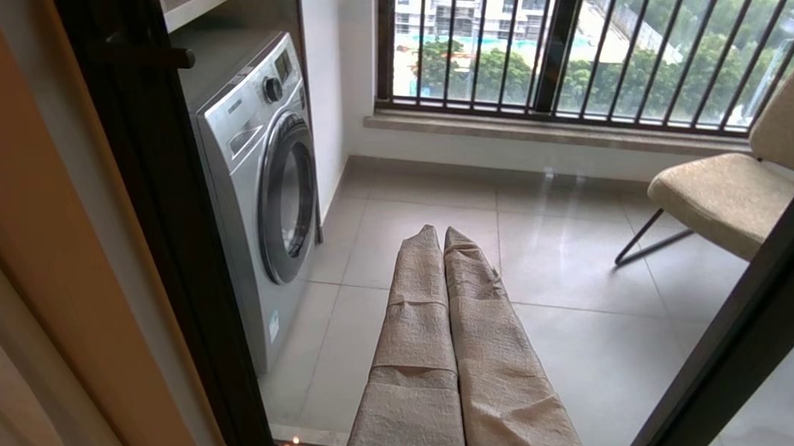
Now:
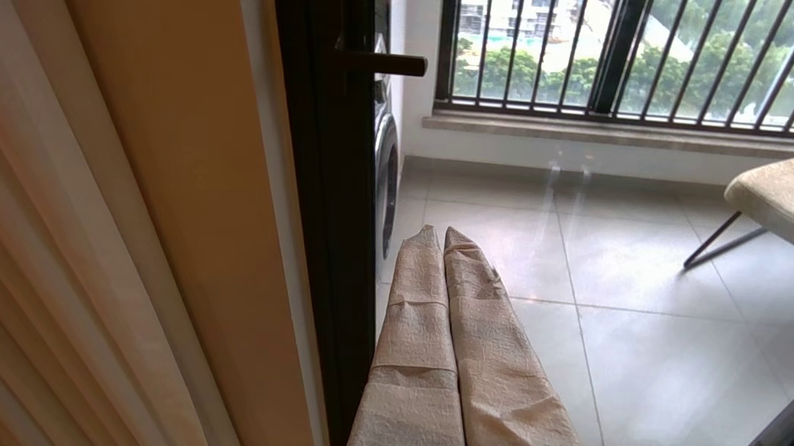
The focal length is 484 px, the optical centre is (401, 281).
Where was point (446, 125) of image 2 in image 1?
[387, 124]
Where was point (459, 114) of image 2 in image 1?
[400, 114]
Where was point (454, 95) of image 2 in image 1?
[394, 94]
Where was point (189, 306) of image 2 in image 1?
[32, 301]
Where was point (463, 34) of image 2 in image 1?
[399, 35]
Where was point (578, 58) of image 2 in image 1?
[514, 57]
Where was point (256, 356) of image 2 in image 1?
[110, 351]
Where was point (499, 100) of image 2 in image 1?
[439, 99]
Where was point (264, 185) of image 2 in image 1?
[64, 178]
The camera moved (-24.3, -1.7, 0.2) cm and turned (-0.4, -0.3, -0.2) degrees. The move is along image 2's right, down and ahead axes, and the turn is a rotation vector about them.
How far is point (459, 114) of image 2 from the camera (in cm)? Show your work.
Match in image 1: (400, 114)
Lens distortion: small
With the camera's turn undone = (400, 114) rotated by (0.4, 0.3, 0.2) degrees = (403, 110)
Disparity in x = 403 − 459 = -56 px
Pixels from centre = 403 − 401 = 2 px
Depth = (focal length × move right − pixels from centre × move ahead) / disparity = (484 × (-24.3) − 2 × 0.2) / (-56) = (-11761.2 − 0.4) / (-56) = -11761.6 / (-56) = 210.0 cm
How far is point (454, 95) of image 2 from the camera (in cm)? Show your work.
Match in image 1: (394, 94)
Lens distortion: small
With the camera's turn undone = (394, 94) rotated by (0.4, 0.3, 0.2) degrees = (397, 90)
Disparity in x = 397 − 454 = -57 px
Pixels from centre = 397 − 401 = -4 px
Depth = (focal length × move right − pixels from centre × move ahead) / disparity = (484 × (-24.3) − (-4) × 0.2) / (-57) = (-11761.2 − (-0.8)) / (-57) = -11760.4 / (-57) = 206.3 cm
